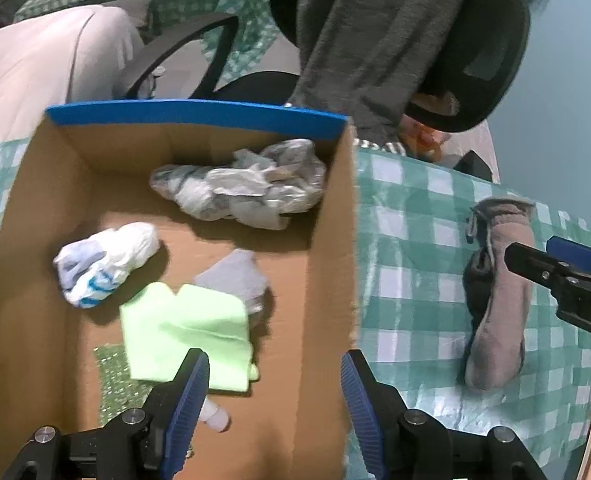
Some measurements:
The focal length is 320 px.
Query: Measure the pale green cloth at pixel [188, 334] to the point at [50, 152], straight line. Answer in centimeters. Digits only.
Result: 18.3
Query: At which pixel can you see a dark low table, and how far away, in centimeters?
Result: not in this picture
